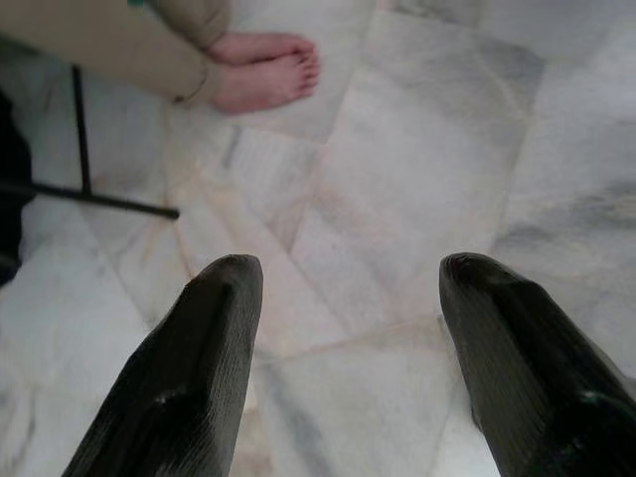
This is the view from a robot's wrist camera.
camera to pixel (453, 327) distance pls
97 millimeters.
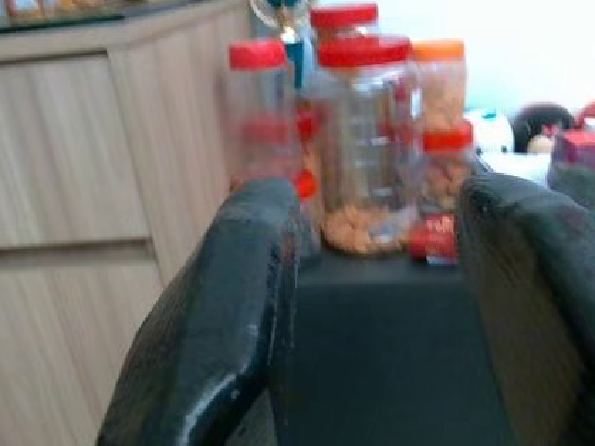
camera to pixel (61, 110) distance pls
455 millimeters.
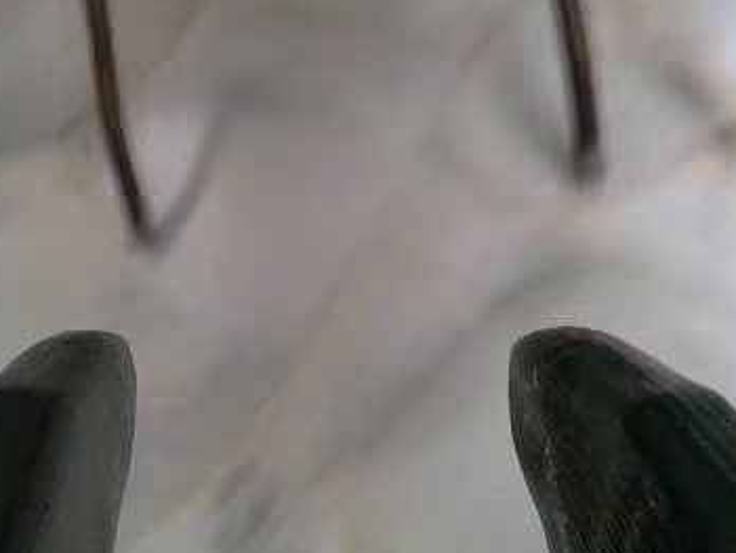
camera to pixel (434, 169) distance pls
829 millimeters.
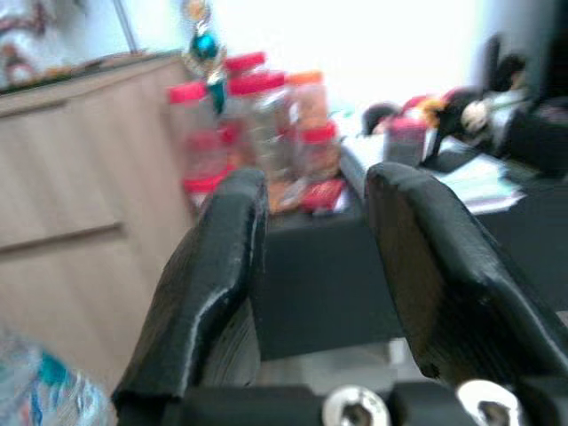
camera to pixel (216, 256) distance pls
59 millimeters.
